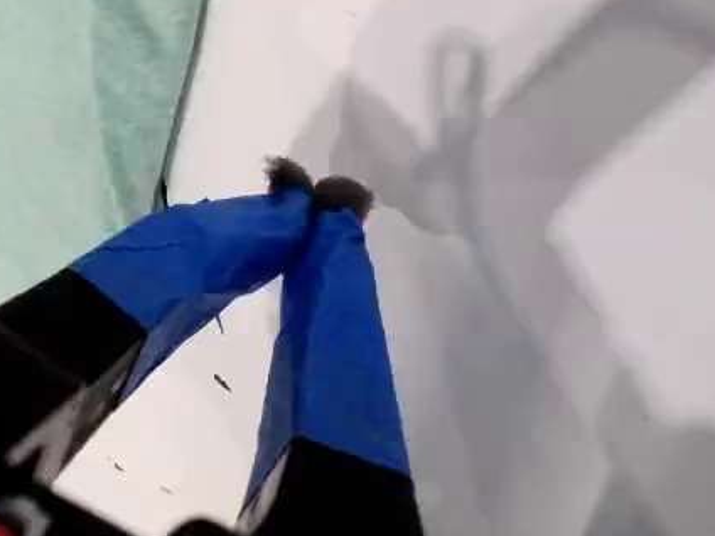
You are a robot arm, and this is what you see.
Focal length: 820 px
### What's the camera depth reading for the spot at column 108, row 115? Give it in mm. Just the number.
184

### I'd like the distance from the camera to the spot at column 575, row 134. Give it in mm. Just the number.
137

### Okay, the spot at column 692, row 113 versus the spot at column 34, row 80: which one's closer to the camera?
spot at column 692, row 113

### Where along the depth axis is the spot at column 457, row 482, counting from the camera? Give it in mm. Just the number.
161

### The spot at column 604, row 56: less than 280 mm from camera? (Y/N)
Y

